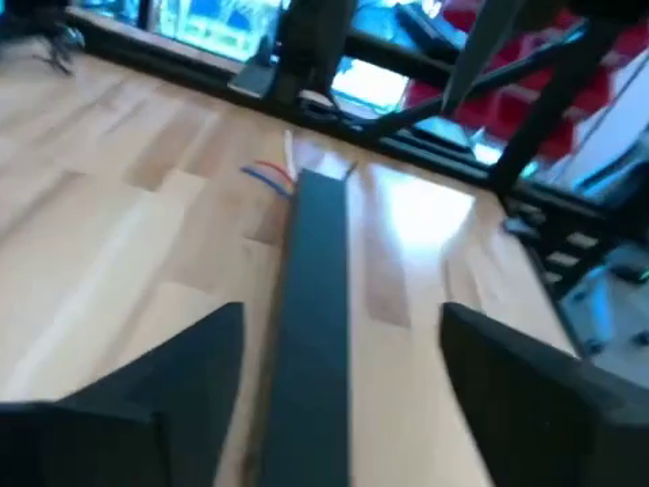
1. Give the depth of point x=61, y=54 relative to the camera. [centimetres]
about 54.0 cm
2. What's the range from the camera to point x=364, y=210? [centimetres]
about 53.1 cm
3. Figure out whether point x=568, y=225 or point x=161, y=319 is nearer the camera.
point x=161, y=319
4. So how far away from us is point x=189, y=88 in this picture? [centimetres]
about 62.0 cm
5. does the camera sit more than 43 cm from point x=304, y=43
yes
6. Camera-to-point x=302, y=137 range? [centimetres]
about 63.0 cm
